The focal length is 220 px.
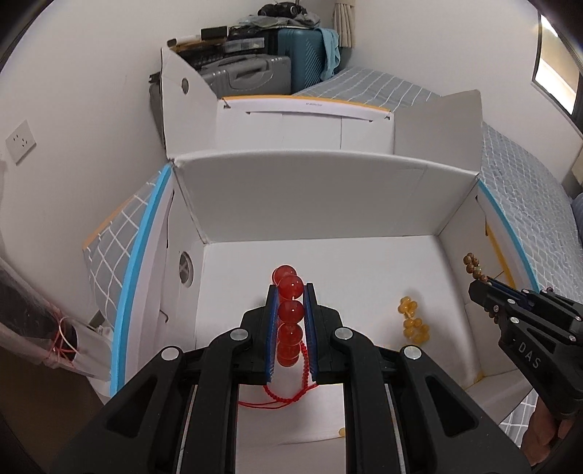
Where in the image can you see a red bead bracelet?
[290,314]

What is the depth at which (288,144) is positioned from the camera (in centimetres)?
37.5

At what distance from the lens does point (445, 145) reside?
248 mm

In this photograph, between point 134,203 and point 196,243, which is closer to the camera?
point 196,243

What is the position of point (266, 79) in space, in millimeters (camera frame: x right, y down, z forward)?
(-75, -509, 579)

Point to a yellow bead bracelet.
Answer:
(414, 321)

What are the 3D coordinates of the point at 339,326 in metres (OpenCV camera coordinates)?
(0.021, 0.036, 0.086)

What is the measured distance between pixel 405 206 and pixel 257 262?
0.18 m

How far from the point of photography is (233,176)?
0.593 ft

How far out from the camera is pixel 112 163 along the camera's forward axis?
51.9 centimetres

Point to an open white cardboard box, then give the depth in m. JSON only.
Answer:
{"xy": [313, 197], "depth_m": 0.211}

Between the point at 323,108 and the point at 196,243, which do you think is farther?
the point at 323,108

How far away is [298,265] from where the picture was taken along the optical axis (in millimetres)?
246

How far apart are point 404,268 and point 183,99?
31.6 cm

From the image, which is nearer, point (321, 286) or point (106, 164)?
point (321, 286)

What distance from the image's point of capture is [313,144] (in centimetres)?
38.0

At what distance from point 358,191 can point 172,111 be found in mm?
193

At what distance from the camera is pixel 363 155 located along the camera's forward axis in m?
0.18

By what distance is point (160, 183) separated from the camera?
0.14m

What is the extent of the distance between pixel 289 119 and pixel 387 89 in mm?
722
